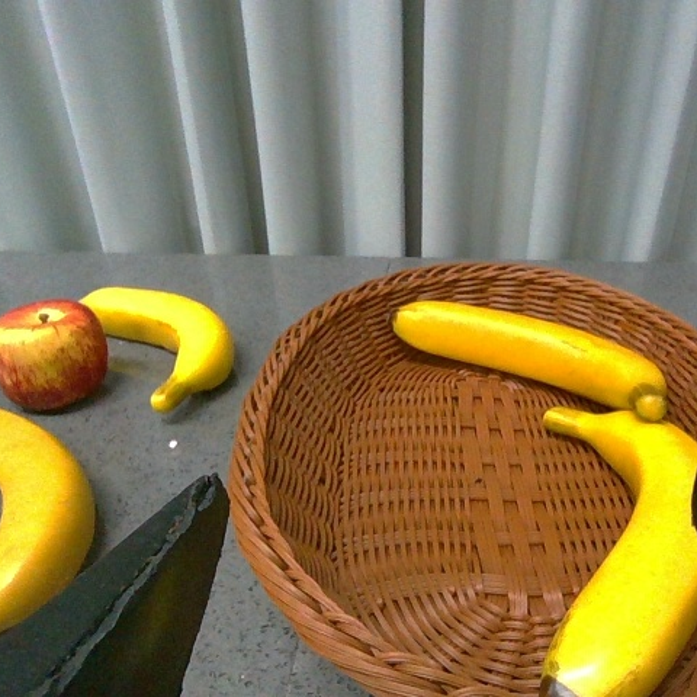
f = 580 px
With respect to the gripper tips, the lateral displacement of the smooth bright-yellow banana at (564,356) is 97 mm right.
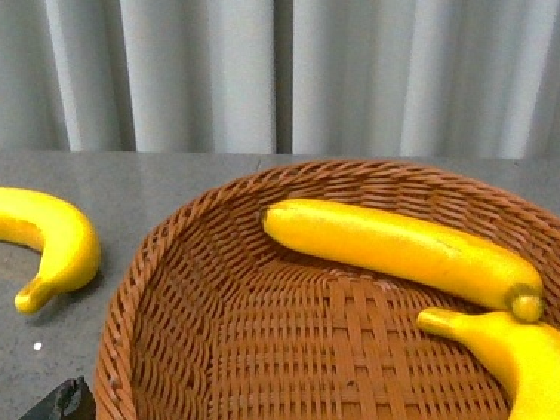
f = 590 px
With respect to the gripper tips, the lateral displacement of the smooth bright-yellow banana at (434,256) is 96 mm right.
